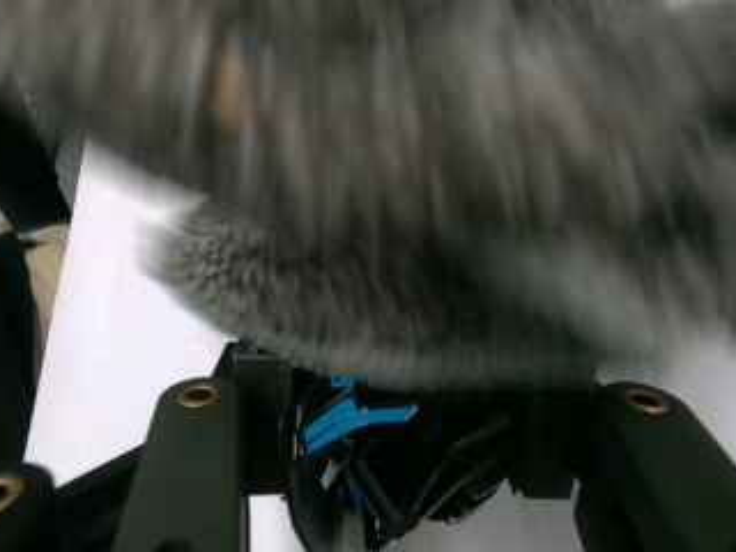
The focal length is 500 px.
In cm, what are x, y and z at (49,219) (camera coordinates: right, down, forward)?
(-30.5, -5.4, 46.0)

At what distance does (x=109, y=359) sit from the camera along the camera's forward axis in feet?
0.462

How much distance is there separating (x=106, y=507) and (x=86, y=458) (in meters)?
0.080

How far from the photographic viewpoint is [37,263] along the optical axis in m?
0.275

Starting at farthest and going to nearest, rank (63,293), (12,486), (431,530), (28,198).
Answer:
(28,198) > (63,293) > (431,530) > (12,486)

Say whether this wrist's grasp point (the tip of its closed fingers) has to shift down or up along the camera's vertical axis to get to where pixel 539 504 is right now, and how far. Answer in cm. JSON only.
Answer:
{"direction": "down", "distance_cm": 4.8}

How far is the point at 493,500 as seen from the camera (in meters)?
0.121

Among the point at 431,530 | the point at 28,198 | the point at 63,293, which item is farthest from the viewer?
the point at 28,198

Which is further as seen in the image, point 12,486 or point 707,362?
point 707,362

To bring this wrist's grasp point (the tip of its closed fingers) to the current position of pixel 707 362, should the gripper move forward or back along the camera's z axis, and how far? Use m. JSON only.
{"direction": "forward", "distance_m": 0.024}

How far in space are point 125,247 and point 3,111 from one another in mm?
309

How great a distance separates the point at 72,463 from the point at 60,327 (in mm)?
43

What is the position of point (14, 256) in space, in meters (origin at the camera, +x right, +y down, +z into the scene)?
(-0.206, -0.011, 0.279)

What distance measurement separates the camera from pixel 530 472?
0.073m

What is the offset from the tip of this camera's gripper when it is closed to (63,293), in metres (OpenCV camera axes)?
(-0.099, -0.001, 0.040)

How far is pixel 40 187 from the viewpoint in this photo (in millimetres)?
432

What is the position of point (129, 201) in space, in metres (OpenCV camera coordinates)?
(-0.084, -0.026, 0.172)

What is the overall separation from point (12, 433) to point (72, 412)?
0.104m

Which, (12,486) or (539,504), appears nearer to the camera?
(12,486)

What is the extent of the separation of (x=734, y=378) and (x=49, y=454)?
18.0cm

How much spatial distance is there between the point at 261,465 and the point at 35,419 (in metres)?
0.098

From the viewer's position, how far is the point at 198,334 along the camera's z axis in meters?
0.144

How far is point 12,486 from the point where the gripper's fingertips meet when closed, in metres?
0.076

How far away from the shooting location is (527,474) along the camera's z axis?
74 mm

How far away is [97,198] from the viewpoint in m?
0.173

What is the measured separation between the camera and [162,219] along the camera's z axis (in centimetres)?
16.7
